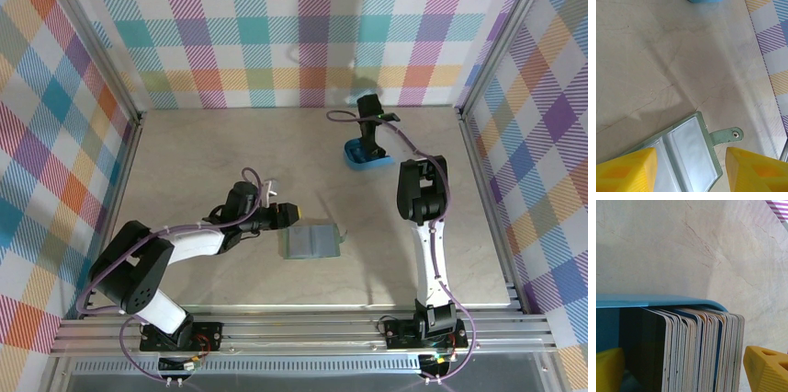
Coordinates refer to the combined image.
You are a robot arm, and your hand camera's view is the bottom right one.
Image vertical correction to aim the jaws at the credit cards @ (695, 348)	up
